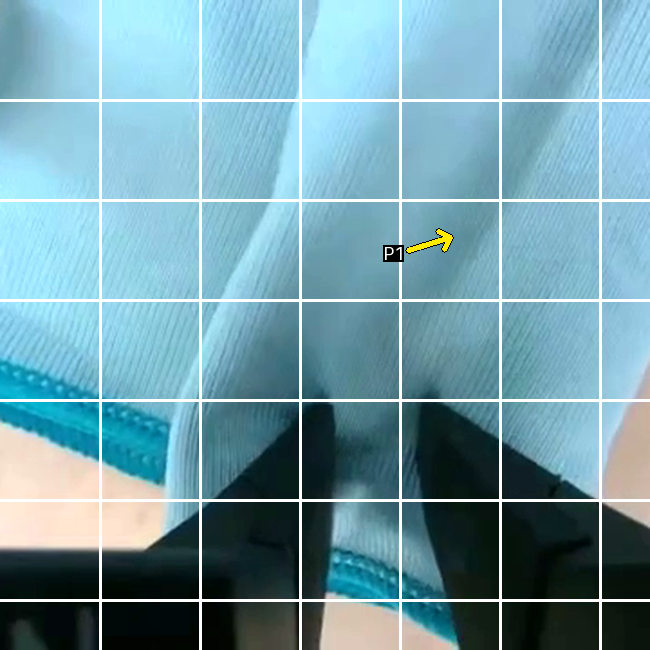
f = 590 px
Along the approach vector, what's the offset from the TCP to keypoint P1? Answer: 0.2 inches.
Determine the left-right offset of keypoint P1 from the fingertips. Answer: Right by 0.6 inches.
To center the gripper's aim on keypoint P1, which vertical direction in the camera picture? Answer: Up.
